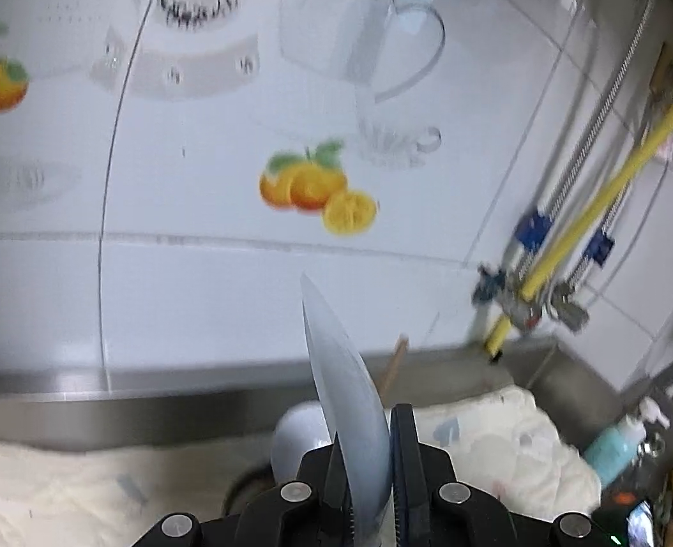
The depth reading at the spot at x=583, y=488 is 396 mm.
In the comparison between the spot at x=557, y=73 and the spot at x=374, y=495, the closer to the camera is the spot at x=374, y=495.
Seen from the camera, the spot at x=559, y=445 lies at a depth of 475 mm.
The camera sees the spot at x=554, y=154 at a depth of 365 mm.
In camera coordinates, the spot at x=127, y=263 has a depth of 234 mm.
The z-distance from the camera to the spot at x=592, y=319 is 543 mm.
